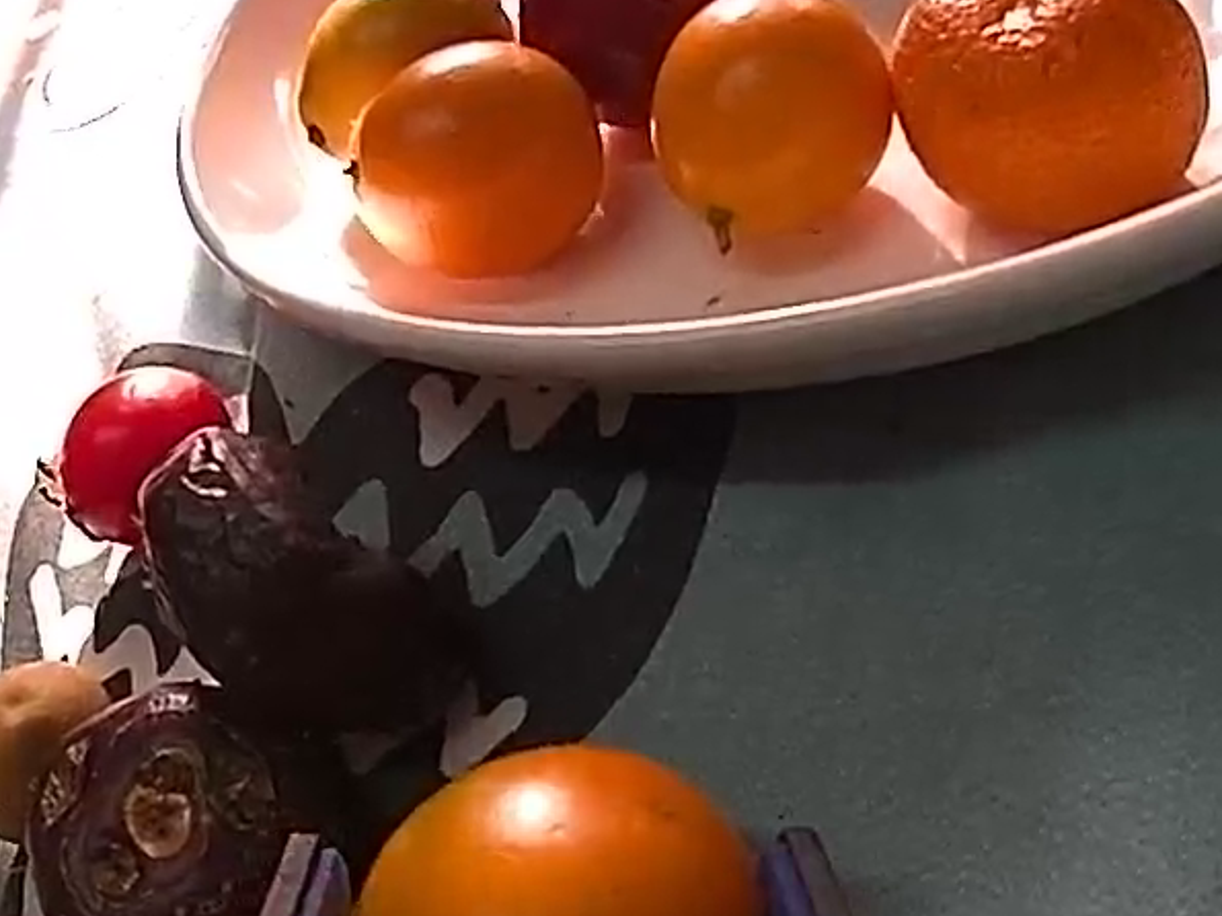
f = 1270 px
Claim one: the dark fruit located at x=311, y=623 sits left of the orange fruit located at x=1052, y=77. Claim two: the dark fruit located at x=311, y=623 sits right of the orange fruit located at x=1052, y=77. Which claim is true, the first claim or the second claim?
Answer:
the first claim
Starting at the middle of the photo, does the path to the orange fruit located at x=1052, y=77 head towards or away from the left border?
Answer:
away from
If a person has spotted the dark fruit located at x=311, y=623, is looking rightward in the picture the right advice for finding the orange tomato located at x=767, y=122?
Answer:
yes
